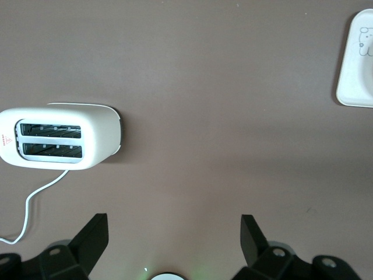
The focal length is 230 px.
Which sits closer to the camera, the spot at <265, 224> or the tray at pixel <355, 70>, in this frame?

the tray at pixel <355, 70>

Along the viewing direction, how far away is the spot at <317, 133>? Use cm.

59.6 centimetres

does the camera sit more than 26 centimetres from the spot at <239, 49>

yes

